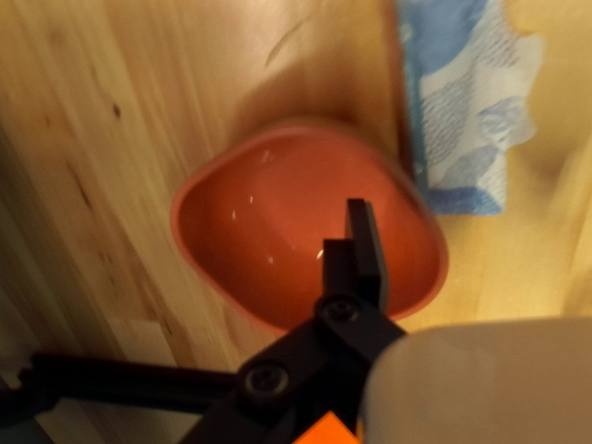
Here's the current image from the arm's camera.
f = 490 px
Can you tell how far the orange bowl seen at (256, 234) is from the camera? [centimetres] 21.7 cm from the camera.
the depth at point (281, 385)? [centimetres] Depth: 9.2 cm.
Is point (396, 369) or point (277, 59) the nearer one? It's point (396, 369).
Give the depth of point (504, 148) relative to the camera. [centimetres] It's about 17.7 cm away.
Give me the depth of point (407, 31). [centimetres] About 15.9 cm from the camera.
From where this photo was taken, how far away is point (222, 52)? [centimetres] 17.8 cm.
What's the z-distance of point (326, 31) from the camera? [centimetres] Close to 16.5 cm.
